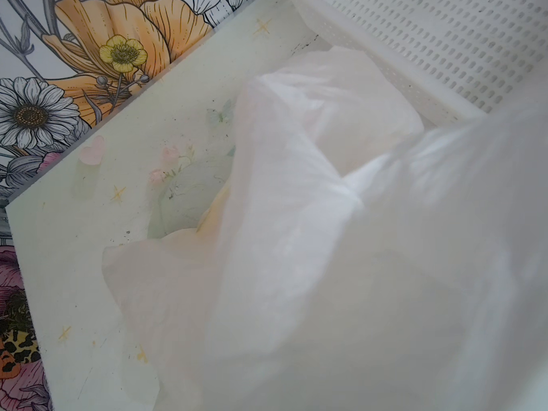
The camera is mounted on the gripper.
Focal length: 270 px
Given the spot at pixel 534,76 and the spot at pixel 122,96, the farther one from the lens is the spot at pixel 122,96.
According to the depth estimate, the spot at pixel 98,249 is forty-two centimetres from the camera.
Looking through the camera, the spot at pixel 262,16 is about forty-two centimetres away.
